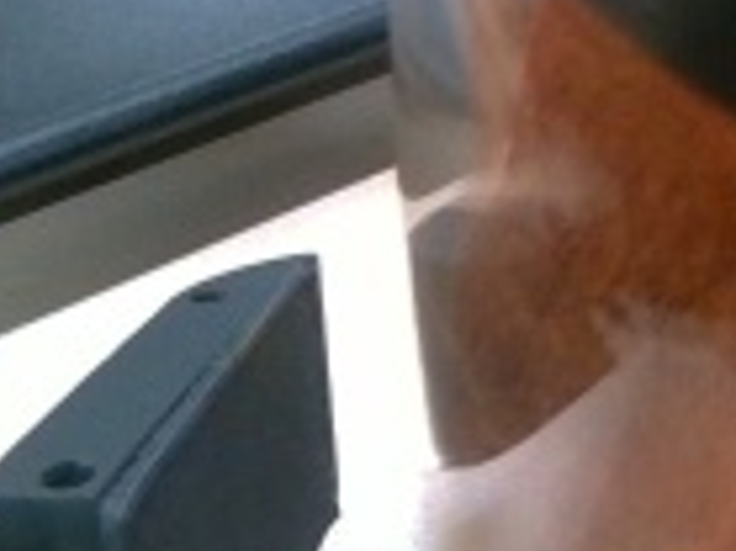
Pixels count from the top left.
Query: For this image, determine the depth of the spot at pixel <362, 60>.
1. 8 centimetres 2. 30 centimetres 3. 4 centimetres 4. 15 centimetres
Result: 4
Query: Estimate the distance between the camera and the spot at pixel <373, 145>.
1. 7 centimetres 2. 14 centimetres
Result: 2
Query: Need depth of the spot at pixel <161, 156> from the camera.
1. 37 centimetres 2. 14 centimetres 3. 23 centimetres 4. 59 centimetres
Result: 2
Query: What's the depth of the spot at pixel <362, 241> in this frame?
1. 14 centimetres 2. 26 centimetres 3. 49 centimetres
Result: 1
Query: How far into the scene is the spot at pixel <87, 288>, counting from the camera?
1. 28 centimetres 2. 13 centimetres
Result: 2
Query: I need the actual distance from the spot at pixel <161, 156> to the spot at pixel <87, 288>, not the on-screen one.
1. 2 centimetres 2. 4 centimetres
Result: 1
